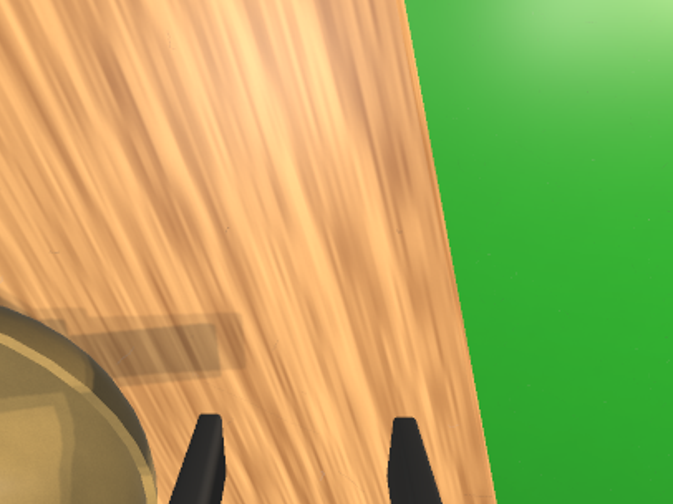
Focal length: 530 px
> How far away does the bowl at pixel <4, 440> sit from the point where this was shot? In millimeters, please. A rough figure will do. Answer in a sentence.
I'd estimate 175 millimeters.
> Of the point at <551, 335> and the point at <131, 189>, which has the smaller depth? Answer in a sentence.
The closer one is the point at <131, 189>.
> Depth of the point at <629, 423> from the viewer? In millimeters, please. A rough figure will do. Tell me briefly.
Close to 1054 millimeters.
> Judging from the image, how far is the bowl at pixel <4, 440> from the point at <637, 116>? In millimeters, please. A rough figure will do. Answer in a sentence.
That's roughly 853 millimeters.
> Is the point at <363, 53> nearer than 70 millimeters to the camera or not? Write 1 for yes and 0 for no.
0
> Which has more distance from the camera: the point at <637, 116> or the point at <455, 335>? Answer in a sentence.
My answer is the point at <637, 116>.
